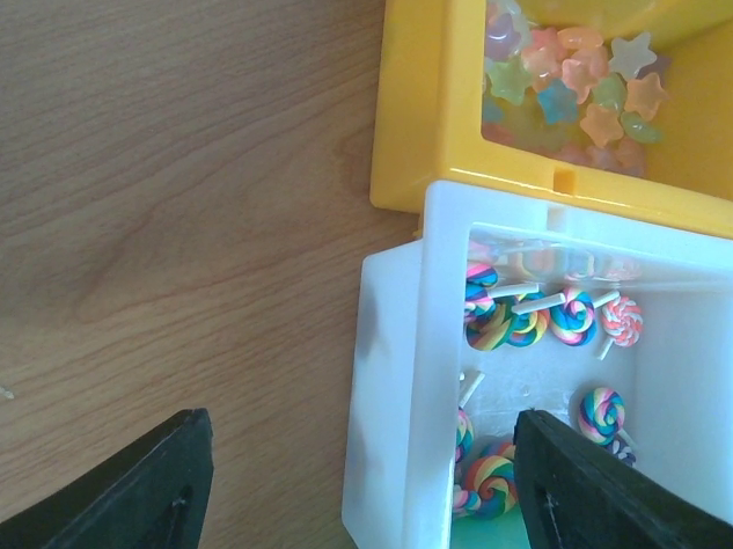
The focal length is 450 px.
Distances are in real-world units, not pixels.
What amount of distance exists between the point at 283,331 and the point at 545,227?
0.326 ft

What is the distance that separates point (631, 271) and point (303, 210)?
11.8 centimetres

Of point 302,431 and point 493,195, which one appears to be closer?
point 493,195

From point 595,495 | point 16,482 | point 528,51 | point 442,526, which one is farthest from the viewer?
point 528,51

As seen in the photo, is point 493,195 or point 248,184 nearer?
point 493,195

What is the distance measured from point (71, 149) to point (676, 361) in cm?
25.8

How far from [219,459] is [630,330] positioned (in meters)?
0.191

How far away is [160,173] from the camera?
157 mm

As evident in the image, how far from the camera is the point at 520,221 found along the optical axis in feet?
0.363

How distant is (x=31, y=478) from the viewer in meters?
0.139

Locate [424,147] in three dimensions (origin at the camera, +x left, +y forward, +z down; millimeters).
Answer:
(-15, 121, -34)

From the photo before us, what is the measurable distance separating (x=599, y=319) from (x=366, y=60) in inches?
6.18

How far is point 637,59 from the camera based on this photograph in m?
0.215

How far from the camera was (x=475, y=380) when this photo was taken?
0.186 m

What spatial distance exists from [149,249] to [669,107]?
24.0 centimetres

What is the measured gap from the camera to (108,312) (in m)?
0.149

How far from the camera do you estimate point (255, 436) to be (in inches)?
6.41

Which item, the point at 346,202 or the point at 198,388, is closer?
the point at 198,388

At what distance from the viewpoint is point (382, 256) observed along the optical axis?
15.8 centimetres

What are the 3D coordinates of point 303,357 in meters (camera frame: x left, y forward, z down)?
(0.024, 0.170, 0.031)

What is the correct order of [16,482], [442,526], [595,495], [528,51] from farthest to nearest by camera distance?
[528,51] → [16,482] → [442,526] → [595,495]

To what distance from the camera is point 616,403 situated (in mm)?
208

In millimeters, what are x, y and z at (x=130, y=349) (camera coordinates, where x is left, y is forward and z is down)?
(80, 151, 25)
